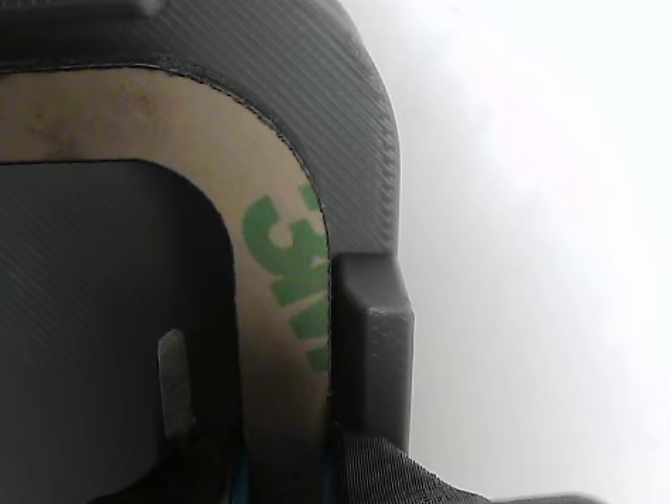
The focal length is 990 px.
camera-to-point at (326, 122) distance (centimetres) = 13.5
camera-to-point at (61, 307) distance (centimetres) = 14.3
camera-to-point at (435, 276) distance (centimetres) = 19.7
